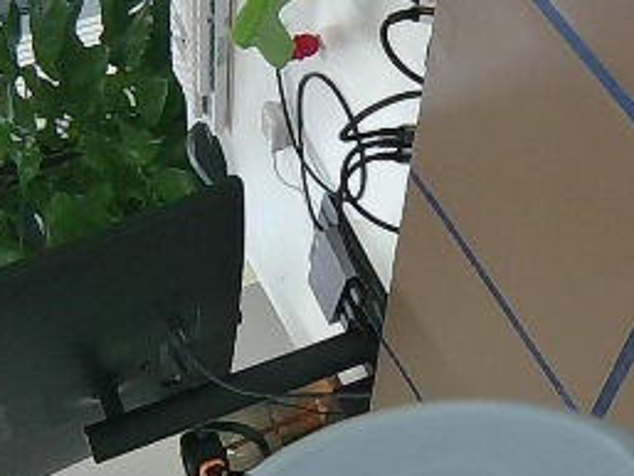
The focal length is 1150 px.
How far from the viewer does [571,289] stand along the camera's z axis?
68.0cm

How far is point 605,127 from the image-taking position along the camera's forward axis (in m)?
0.588

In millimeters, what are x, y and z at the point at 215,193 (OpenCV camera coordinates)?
(-90, -39, 1039)

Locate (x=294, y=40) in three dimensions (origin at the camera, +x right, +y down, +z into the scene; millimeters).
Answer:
(-21, -191, 1125)

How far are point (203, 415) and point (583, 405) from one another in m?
0.576

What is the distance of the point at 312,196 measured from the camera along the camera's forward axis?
1315 millimetres

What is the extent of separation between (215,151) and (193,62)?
192 millimetres

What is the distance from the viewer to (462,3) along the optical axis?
685 mm

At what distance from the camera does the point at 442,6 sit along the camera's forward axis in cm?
71.0

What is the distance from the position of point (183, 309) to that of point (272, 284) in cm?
46.3

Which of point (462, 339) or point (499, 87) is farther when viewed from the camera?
point (462, 339)

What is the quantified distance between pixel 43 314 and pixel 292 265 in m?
0.493

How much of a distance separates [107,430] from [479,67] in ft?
2.138

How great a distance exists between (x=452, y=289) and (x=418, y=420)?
0.725 meters

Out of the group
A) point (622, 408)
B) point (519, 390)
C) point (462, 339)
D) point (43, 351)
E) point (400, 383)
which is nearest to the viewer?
point (622, 408)

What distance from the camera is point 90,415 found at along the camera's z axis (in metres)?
1.264

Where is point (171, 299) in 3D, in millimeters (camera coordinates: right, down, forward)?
(-143, 61, 1148)

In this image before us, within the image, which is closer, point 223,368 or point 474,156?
point 474,156

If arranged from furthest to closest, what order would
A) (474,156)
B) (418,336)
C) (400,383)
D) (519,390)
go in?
1. (400,383)
2. (418,336)
3. (519,390)
4. (474,156)

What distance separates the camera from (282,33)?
106.1cm

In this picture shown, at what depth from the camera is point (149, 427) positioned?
3.918ft

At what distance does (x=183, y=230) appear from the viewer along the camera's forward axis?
1058mm

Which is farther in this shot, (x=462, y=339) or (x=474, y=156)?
(x=462, y=339)
